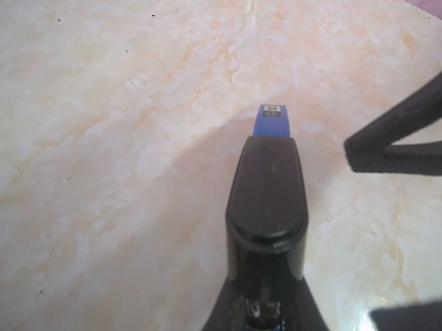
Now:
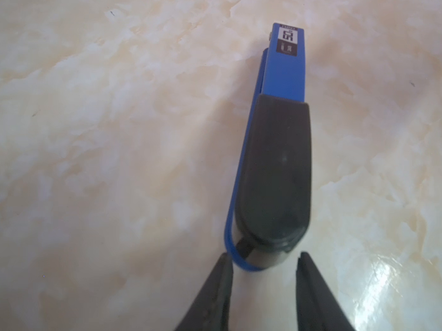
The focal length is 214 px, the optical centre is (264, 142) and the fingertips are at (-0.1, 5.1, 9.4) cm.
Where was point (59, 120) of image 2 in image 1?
[92, 182]
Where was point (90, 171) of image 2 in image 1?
[122, 227]
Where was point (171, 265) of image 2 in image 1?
[197, 308]
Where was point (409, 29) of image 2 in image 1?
[376, 87]
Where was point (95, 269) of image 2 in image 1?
[132, 316]
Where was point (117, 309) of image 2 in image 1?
out of view
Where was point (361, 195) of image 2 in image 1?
[350, 232]
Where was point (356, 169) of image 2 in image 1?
[344, 210]
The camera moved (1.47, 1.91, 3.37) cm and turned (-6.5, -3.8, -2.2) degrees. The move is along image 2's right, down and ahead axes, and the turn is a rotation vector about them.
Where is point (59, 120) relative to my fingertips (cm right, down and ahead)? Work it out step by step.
In image 1: (92, 182)
Lens distortion: small
Corrected for the turn = (92, 182) rotated by (6.5, 3.8, 2.2) degrees = (115, 150)
Parallax in x = 115 - 59 = 56 px
Pixels from centre = 115 - 264 = -149 px
Depth = (focal length * move right - pixels from centre * move ahead) / parallax = (214 * 1.47 - (-149) * 3.37) / 56 = (314.58 - (-502.13)) / 56 = 816.71 / 56 = 14.6 cm
Right of the camera = (x - centre x) * depth / focal length = (59 - 264) * 14.6 / 214 = -14.0 cm
Down from the camera = (y - centre y) * depth / focal length = (120 - 142) * 14.6 / 214 = -1.5 cm
From the fingertips = (right, down, depth) - fingertips = (-14.0, -1.5, 14.6) - (-0.1, 5.1, 9.4) = (-13.9, -6.6, 5.2) cm
Is that point where the fingertips would close? no
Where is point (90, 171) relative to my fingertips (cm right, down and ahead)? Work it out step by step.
In image 1: (122, 227)
Lens distortion: small
Corrected for the turn = (122, 227) rotated by (6.5, 3.8, 2.2) degrees = (144, 192)
Parallax in x = 144 - 90 = 54 px
Pixels from centre = 144 - 264 = -120 px
Depth = (focal length * move right - pixels from centre * move ahead) / parallax = (214 * 1.47 - (-120) * 3.37) / 54 = (314.58 - (-404.4)) / 54 = 718.98 / 54 = 13.3 cm
Right of the camera = (x - centre x) * depth / focal length = (90 - 264) * 13.3 / 214 = -10.8 cm
Down from the camera = (y - centre y) * depth / focal length = (171 - 142) * 13.3 / 214 = 1.8 cm
From the fingertips = (right, down, depth) - fingertips = (-10.8, 1.8, 13.3) - (-0.1, 5.1, 9.4) = (-10.7, -3.3, 3.9) cm
Is that point where the fingertips would close? no
